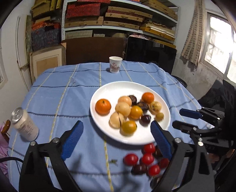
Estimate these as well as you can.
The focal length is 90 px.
<question>Find the depth of the white plate seen at (103,91). Answer in a sentence.</question>
<answer>It's 31.7 cm away.</answer>
<question>Would you say the white paper cup seen at (115,64) sits under 30 cm away from the camera?</question>
<answer>Nope</answer>
<question>closest to cam between point (112,151) and point (97,24)? Tell me briefly.</question>
<answer>Point (112,151).</answer>
<question>Could you tell me how far apart the white paper cup seen at (115,64) and the white plate seen at (103,91) really are? Tell me briefly.</question>
<answer>Around 21.7 cm, point to point.</answer>
<question>distance from point (97,24) to point (129,35)? Tell me briefly.</question>
<answer>roughly 52.6 cm</answer>
<question>How distant is point (112,151) from point (44,125)? Tell me briefly.</question>
<answer>Around 22.3 cm.</answer>
<question>How far is it from point (139,146) over to point (139,95)? Tell me briefly.</question>
<answer>About 20.4 cm, straight-line.</answer>
